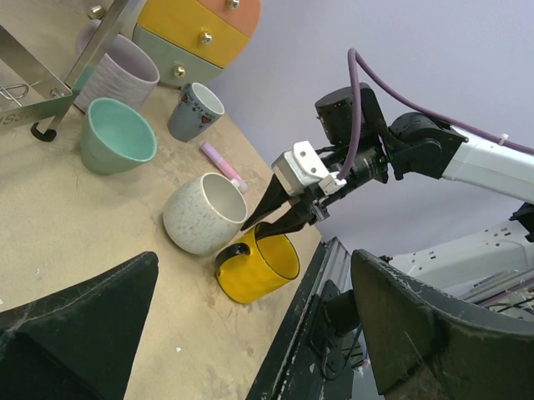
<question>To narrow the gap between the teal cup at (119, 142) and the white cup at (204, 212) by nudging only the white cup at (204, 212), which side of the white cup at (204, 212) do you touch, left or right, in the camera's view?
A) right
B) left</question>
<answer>A) right</answer>
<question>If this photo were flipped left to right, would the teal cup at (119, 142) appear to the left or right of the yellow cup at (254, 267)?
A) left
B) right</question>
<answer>B) right</answer>
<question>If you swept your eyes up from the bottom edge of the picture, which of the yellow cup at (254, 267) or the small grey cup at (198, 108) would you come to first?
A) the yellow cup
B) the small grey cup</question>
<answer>A) the yellow cup</answer>
